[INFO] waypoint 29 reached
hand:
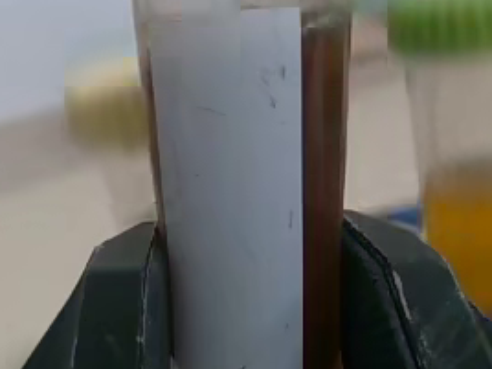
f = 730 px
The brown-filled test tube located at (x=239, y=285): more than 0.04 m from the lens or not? Yes.
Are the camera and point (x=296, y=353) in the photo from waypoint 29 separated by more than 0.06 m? Yes.
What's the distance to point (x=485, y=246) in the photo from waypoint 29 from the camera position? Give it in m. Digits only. 0.172
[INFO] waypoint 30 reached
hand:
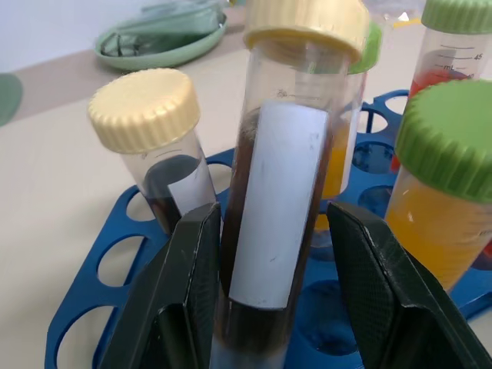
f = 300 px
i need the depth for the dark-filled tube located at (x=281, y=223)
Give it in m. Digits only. 0.083
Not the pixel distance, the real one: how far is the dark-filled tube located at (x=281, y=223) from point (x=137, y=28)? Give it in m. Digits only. 0.437
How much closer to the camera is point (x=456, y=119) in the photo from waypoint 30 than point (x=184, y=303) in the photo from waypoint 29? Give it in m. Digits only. 0.020
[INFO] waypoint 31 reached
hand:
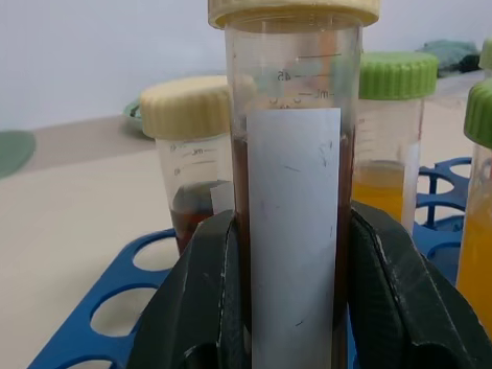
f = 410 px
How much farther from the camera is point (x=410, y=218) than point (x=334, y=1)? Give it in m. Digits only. 0.101
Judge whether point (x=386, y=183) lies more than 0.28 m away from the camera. No.
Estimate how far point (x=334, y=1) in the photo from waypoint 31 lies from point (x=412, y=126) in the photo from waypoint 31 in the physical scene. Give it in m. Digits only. 0.096
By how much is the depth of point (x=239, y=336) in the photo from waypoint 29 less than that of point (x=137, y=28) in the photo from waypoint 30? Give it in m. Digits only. 0.333
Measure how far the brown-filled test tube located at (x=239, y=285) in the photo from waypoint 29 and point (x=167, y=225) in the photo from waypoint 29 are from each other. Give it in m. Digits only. 0.011
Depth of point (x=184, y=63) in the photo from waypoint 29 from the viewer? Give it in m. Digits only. 0.078
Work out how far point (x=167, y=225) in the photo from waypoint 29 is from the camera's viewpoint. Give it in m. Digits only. 0.087
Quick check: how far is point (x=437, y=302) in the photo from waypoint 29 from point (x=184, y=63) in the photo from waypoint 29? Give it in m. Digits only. 0.036
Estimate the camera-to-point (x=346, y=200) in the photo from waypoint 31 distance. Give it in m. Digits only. 0.080
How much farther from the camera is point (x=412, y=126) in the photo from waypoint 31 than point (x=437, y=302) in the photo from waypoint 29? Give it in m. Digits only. 0.078
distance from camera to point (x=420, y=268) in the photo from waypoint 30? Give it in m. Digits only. 0.070
